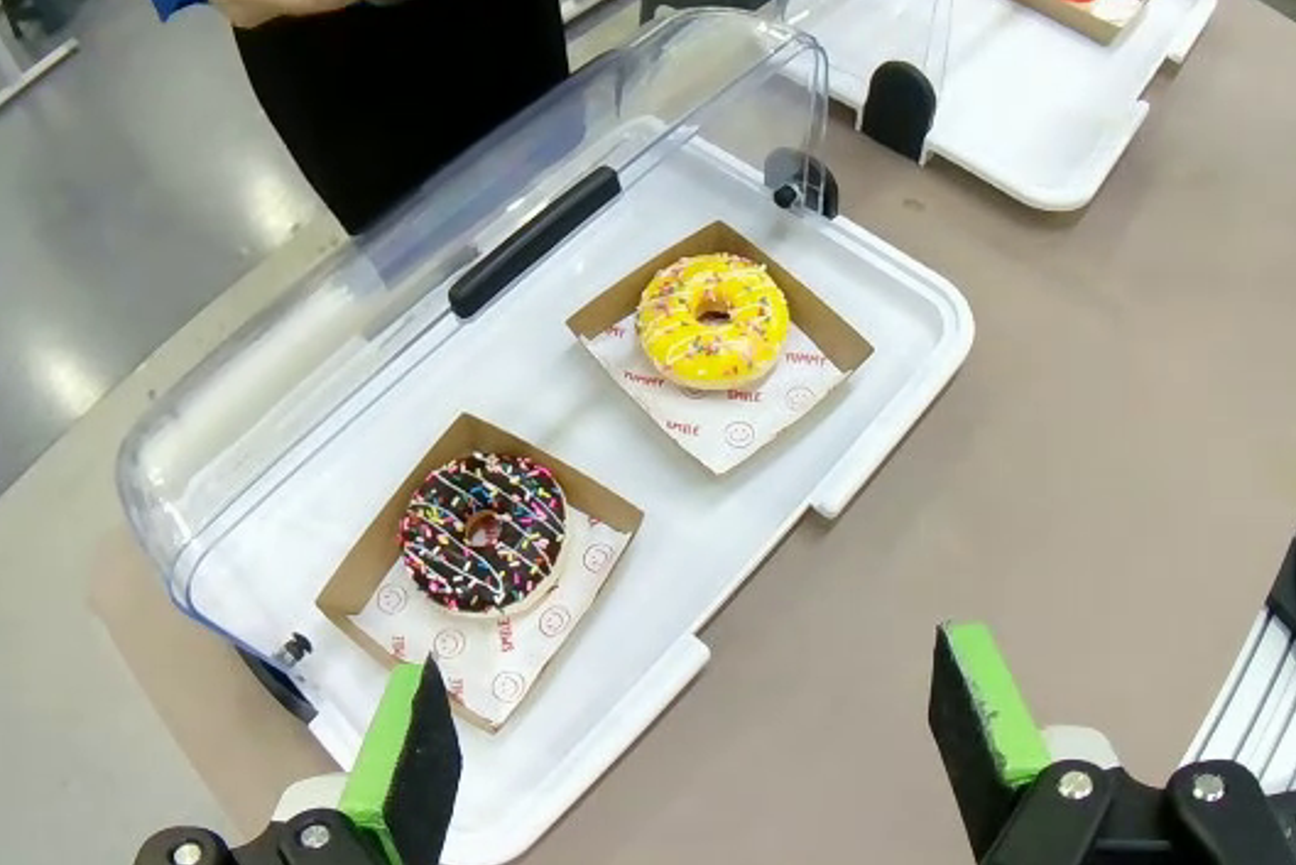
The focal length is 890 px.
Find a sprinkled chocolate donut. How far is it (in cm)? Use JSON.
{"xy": [481, 532], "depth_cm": 46.6}
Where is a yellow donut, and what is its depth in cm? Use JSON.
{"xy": [711, 312], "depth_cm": 54.7}
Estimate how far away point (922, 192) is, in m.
0.626
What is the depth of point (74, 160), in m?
2.071
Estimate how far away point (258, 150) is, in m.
2.012
